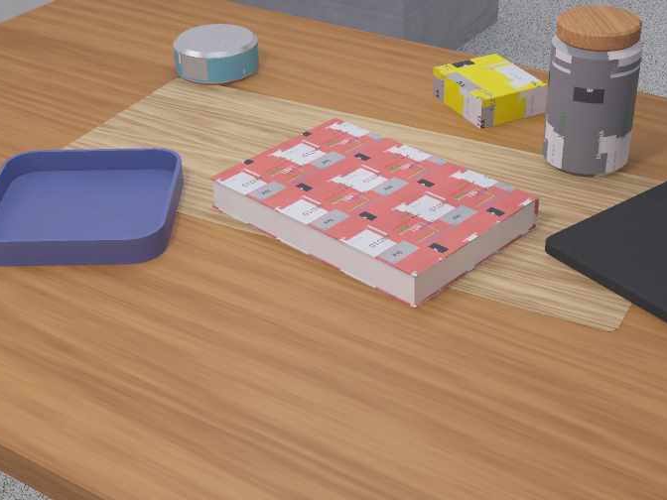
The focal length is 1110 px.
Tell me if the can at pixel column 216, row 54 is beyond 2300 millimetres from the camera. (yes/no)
No
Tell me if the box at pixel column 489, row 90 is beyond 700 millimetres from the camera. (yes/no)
Yes
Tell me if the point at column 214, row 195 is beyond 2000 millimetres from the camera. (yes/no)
No
